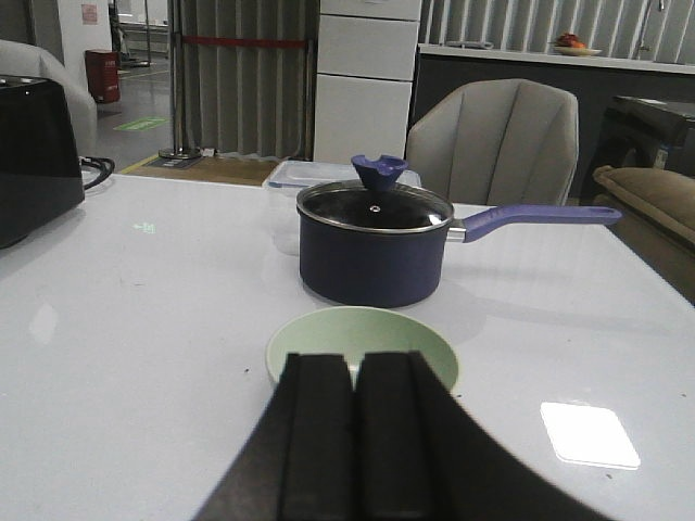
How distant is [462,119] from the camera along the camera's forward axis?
1615 millimetres

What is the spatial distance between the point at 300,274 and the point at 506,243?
0.323m

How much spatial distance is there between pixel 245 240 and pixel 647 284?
1.674 feet

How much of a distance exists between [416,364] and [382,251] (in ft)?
1.369

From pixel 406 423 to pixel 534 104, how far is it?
160.3cm

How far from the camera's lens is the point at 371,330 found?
0.434m

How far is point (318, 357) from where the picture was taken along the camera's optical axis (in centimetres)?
11.4

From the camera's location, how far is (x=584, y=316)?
576 millimetres

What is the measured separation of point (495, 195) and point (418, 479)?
163.7 centimetres

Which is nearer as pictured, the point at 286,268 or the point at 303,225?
the point at 303,225

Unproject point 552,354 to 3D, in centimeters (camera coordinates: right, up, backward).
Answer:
(19.3, -9.9, -49.9)

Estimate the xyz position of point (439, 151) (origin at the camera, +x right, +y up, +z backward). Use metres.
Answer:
(0.288, 0.292, -1.617)

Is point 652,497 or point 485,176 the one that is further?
point 485,176

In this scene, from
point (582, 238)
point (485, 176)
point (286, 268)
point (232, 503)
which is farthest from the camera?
point (485, 176)

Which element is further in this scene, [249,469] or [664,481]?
[664,481]

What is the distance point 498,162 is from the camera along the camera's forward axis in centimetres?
161.1

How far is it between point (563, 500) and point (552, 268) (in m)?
0.667

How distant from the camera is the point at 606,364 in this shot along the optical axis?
1.612 feet

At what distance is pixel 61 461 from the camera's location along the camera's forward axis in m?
0.341

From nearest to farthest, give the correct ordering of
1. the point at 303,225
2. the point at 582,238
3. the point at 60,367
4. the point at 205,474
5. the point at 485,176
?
the point at 205,474
the point at 60,367
the point at 303,225
the point at 582,238
the point at 485,176

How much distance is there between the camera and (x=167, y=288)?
567 mm

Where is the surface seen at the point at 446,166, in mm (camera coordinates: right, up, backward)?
(315, 249, -1636)

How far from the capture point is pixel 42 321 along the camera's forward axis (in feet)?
1.607
